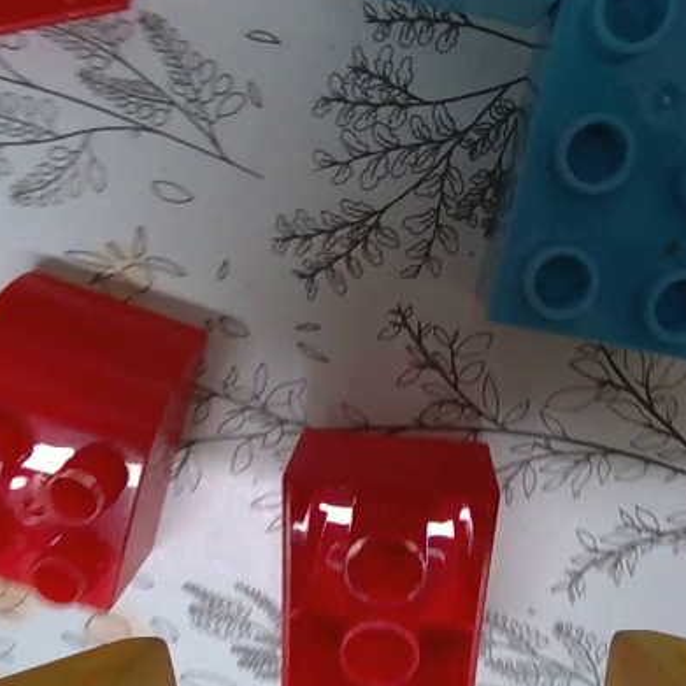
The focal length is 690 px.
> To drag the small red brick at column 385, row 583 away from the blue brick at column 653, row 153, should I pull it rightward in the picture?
no
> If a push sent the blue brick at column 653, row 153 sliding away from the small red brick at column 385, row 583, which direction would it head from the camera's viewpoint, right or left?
right
